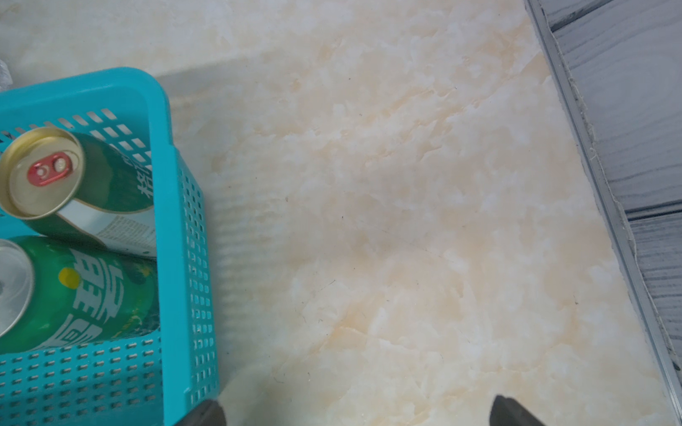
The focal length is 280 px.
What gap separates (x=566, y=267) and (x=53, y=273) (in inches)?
14.67

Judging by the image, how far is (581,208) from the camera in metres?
0.25

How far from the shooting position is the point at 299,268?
0.861ft

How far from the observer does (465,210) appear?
262 mm

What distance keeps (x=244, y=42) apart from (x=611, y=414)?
0.48 metres

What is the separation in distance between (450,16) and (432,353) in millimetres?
331

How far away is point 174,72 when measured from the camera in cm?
33.8

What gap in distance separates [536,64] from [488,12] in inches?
3.03

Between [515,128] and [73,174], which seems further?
[515,128]

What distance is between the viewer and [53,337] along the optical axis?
165mm

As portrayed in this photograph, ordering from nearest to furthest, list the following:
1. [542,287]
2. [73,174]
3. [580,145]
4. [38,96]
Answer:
[73,174]
[38,96]
[542,287]
[580,145]

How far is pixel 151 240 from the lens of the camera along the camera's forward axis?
222 millimetres

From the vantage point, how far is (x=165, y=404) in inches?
5.71

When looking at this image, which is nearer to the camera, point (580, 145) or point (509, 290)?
point (509, 290)

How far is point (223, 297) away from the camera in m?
0.26

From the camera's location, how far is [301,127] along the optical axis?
0.30m

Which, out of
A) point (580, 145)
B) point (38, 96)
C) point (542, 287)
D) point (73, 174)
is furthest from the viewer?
point (580, 145)

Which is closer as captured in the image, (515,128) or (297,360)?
(297,360)

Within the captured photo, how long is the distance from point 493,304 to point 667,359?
5.91 inches

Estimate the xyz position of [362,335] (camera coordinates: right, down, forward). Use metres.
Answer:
(0.020, 0.102, 0.240)

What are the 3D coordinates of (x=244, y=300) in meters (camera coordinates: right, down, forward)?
(-0.088, 0.076, 0.260)

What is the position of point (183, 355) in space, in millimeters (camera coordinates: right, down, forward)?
(-85, 73, 152)

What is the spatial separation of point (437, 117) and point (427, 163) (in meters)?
0.05
